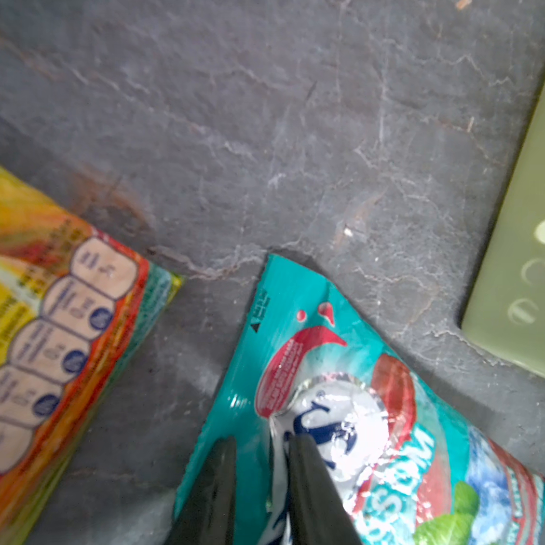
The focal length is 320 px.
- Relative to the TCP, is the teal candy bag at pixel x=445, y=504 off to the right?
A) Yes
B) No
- A
